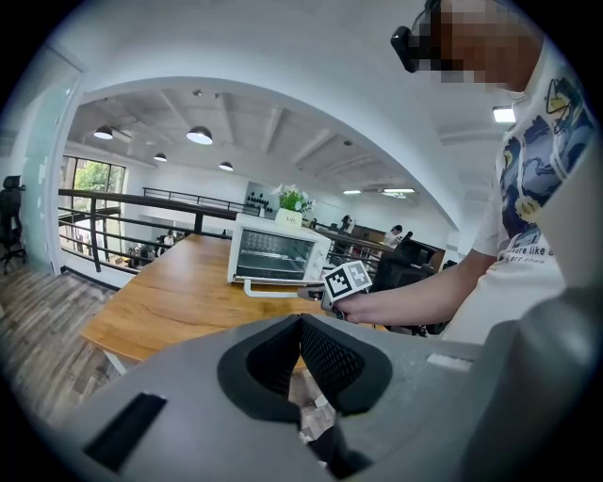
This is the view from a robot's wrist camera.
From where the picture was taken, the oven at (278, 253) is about 60 cm away.
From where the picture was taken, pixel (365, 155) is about 376 cm away.
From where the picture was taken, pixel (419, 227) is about 436 cm away.
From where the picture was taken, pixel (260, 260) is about 57 cm away.
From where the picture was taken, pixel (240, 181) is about 544 cm away.
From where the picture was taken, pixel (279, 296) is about 57 cm away.
